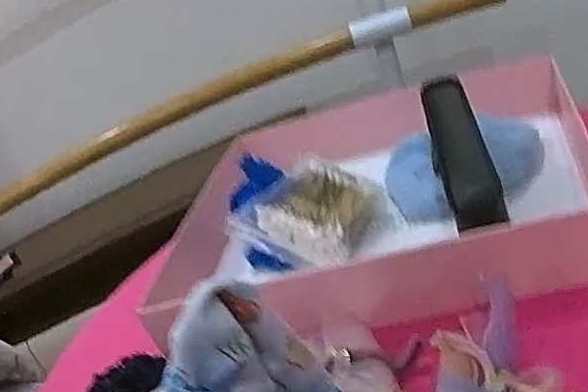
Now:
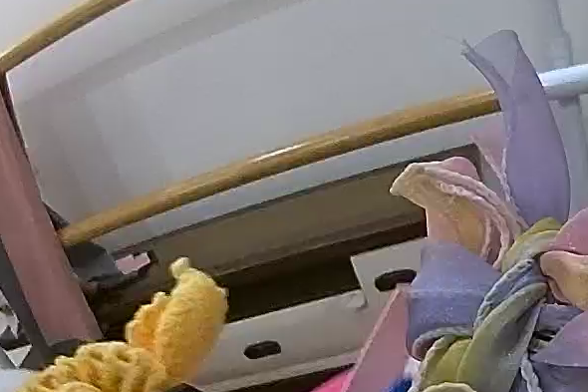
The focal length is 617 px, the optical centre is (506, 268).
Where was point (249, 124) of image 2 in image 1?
[92, 112]
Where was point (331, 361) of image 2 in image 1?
hidden
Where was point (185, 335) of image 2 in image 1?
moved
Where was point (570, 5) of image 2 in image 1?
out of view
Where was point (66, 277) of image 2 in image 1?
out of view
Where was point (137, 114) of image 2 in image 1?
out of view
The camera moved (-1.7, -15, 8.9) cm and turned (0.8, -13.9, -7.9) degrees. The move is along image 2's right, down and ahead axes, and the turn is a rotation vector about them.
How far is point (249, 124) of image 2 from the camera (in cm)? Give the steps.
Match in image 1: (92, 112)
Lens distortion: too large to triangulate
Estimated depth ~ 152.7 cm
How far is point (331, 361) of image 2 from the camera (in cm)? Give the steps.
Match in image 1: hidden, so can't triangulate
Estimated depth ~ 153.2 cm
